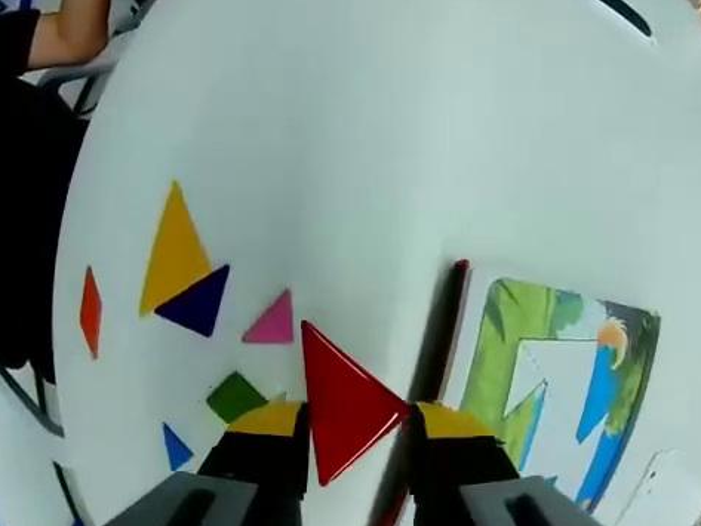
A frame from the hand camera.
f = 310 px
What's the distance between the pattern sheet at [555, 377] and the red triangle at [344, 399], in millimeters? 119mm
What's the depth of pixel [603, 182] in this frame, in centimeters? 16.5cm
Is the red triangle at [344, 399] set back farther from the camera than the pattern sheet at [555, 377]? no
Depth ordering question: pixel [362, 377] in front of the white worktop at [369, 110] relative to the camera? yes
